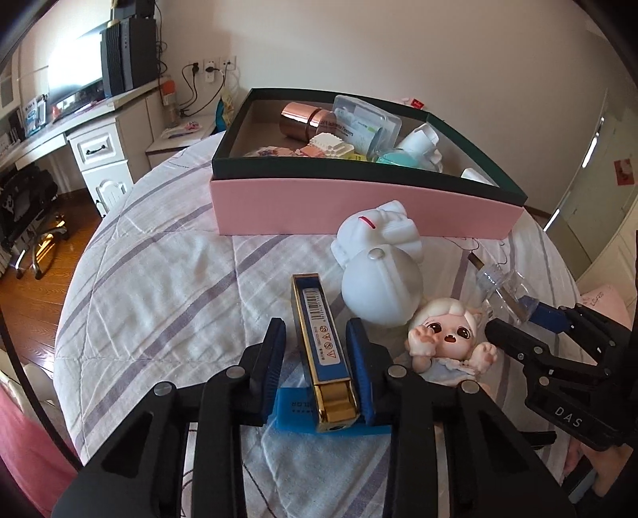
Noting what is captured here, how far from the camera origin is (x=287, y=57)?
89.7 cm

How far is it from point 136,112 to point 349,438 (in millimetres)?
1168

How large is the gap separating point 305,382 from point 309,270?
0.07m

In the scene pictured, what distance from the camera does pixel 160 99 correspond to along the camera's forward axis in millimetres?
820

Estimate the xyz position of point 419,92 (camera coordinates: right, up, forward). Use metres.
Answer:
(0.614, 0.984, 1.070)

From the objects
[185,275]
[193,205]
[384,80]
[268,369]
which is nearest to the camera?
[268,369]

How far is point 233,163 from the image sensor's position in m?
0.13

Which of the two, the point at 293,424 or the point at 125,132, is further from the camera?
the point at 125,132

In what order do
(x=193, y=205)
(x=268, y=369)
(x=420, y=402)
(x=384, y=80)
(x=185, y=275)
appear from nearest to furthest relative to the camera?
(x=420, y=402) → (x=268, y=369) → (x=185, y=275) → (x=193, y=205) → (x=384, y=80)

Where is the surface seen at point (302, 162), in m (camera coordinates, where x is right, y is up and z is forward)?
(-0.006, 0.057, 0.133)

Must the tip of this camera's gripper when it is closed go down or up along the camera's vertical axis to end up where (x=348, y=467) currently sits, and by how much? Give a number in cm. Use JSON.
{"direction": "down", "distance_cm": 5.6}

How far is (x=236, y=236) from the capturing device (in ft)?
0.53

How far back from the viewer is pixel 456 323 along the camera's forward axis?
0.10 metres

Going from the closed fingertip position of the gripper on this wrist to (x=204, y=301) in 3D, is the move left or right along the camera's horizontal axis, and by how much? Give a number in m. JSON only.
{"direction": "left", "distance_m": 0.061}

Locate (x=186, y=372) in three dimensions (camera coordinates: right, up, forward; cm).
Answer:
(-6.2, -5.4, 9.9)

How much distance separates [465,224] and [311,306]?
0.520ft

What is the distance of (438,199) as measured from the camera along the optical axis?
0.16 m

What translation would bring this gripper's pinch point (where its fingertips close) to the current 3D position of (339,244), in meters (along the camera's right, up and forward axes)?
(0.016, 0.045, 0.016)

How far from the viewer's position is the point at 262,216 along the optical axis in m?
0.16

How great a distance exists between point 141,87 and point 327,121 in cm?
103.1

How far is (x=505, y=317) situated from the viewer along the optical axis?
14.3 cm

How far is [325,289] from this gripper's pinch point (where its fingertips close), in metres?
0.02

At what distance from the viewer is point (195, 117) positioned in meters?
1.01

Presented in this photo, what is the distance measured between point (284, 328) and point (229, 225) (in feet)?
0.27

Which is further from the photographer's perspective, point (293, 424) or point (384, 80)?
point (384, 80)

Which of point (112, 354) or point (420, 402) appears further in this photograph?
point (112, 354)

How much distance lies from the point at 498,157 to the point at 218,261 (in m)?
2.15
